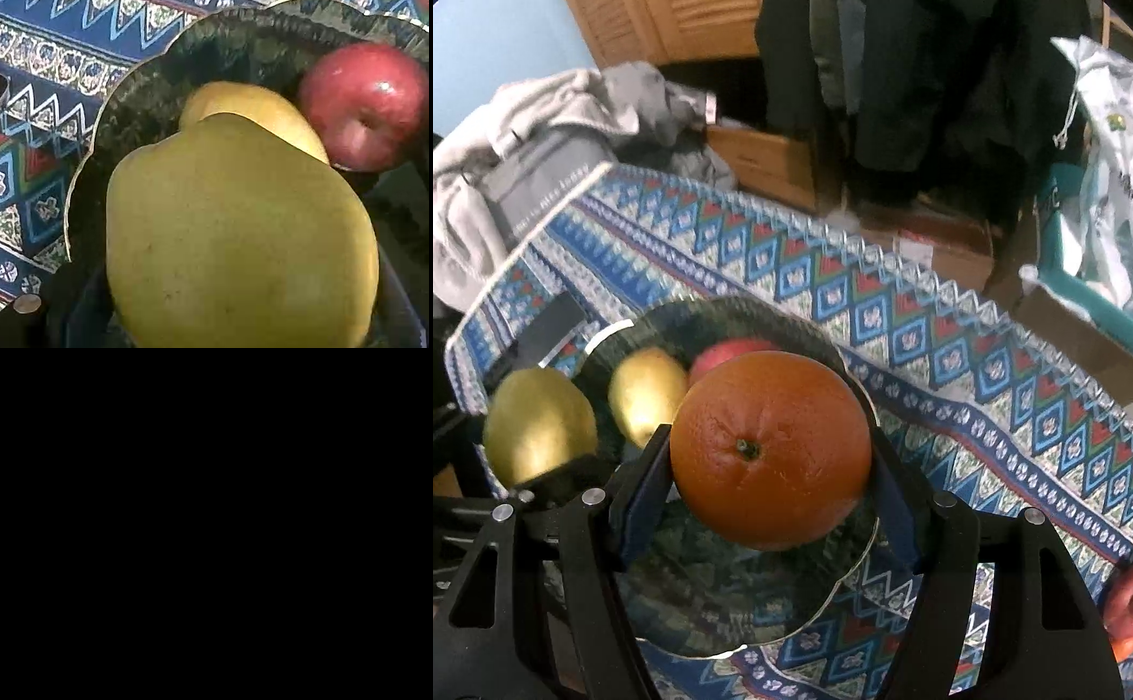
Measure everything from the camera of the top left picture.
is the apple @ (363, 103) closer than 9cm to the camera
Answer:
nope
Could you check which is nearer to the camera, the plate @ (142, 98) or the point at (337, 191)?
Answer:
Looks like the point at (337, 191).
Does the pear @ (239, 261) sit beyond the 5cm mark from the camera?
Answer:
yep
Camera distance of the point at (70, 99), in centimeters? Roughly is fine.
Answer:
I'd estimate 23cm.
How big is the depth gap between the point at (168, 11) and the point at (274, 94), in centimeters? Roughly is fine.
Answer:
7cm.
